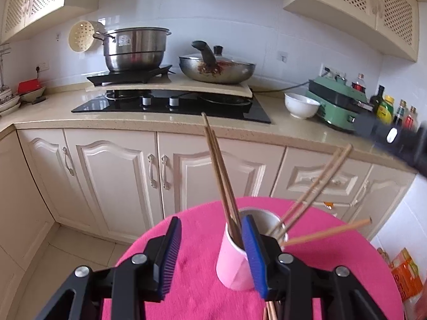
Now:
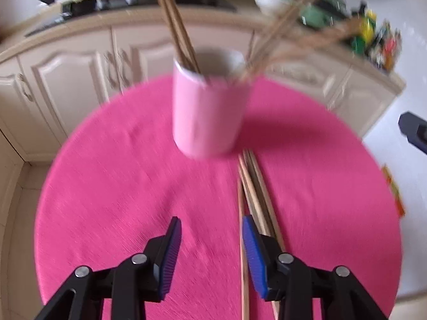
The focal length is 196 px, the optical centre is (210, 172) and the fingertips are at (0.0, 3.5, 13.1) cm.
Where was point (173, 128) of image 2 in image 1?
[216, 264]
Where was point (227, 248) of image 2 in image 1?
out of view
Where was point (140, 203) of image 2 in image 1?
out of view
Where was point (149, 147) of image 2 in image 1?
[196, 278]
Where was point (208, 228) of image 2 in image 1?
out of view
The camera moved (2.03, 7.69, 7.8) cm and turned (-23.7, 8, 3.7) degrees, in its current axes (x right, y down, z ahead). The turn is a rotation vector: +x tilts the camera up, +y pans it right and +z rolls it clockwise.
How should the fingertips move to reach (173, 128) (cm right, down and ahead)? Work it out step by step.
In image 1: (216, 264)
Lens distortion: too large to triangulate
Depth ≈ 23.6 cm
Right of the camera ≈ -4.6 cm
Down from the camera ≈ -5.5 cm
Offset = (right, down, depth) - fingertips = (-4.6, -5.5, 23.6) - (0.0, 3.5, 13.1) = (-4.6, -9.0, 10.5) cm
Between the fingers? no
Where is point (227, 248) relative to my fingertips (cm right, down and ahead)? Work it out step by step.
In image 1: out of view, so can't triangulate
Depth ≈ 18.5 cm
Right of the camera ≈ 1.7 cm
Down from the camera ≈ 7.6 cm
Offset = (right, down, depth) - fingertips = (1.7, 7.6, 18.5) - (0.0, 3.5, 13.1) = (1.7, 4.1, 5.4) cm
Between the fingers? no
